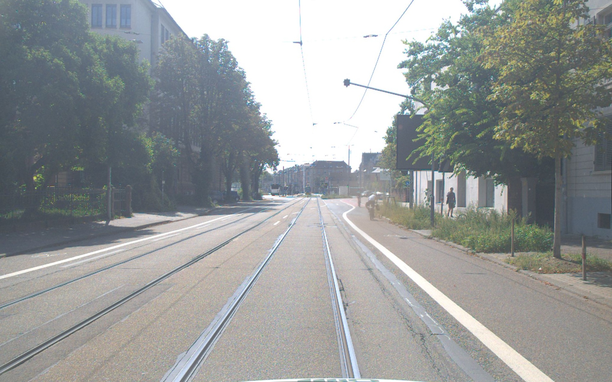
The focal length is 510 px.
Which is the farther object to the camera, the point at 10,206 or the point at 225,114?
the point at 225,114

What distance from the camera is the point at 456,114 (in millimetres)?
22156

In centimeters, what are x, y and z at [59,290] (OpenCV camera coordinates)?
(-403, 157, 823)

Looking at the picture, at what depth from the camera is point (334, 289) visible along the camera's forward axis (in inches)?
329

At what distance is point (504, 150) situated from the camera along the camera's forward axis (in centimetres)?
1949

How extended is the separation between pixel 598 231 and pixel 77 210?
2298 centimetres

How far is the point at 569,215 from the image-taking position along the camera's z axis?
18.8 metres

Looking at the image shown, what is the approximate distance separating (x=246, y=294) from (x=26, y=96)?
48.1ft

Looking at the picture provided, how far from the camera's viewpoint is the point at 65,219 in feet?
71.8

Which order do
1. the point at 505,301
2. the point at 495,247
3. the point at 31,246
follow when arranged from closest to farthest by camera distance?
the point at 505,301, the point at 495,247, the point at 31,246

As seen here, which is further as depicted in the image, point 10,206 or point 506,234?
point 10,206

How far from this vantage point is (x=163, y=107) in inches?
1839

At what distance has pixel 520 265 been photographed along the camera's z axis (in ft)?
36.8

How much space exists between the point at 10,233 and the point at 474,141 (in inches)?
715

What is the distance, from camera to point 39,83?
59.7ft

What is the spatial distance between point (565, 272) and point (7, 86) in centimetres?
2017

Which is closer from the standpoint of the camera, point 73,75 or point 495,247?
point 495,247

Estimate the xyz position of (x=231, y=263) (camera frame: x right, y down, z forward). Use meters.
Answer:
(-1.72, 1.55, 11.10)

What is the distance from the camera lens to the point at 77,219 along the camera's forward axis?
2294cm

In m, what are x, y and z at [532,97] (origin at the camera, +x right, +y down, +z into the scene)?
(4.55, -1.77, 10.60)

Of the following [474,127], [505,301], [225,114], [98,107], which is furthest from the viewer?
[225,114]

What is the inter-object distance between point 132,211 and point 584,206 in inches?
906

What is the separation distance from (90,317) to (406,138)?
25443 mm
